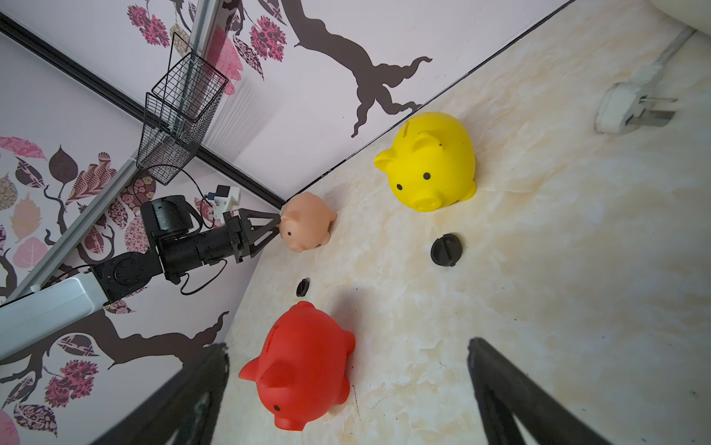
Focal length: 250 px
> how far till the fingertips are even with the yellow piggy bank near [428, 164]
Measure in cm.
around 19.8 cm
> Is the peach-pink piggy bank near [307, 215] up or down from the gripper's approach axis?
down
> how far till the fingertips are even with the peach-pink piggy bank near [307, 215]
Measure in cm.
around 39.2 cm
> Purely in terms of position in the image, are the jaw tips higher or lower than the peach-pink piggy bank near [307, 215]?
lower
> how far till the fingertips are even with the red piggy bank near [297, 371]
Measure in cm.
around 10.2 cm
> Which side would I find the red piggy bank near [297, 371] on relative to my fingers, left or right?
left
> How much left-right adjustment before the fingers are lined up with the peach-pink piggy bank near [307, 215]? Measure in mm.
84 mm to the left
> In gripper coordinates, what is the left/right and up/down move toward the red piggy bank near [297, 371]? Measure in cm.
5.3 cm to the left, 16.7 cm down
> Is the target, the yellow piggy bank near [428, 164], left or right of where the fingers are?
right
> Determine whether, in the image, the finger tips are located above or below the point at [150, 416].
above
